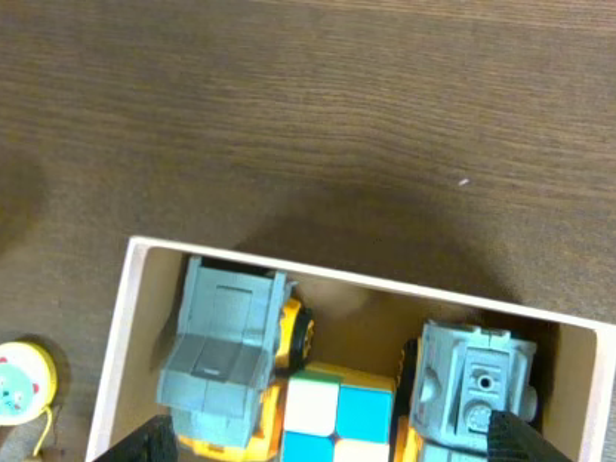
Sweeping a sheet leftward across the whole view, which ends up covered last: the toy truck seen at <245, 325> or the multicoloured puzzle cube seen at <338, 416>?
The toy truck
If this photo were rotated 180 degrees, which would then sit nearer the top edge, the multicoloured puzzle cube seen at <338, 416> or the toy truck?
The multicoloured puzzle cube
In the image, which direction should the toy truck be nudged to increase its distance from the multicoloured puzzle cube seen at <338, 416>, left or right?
Left
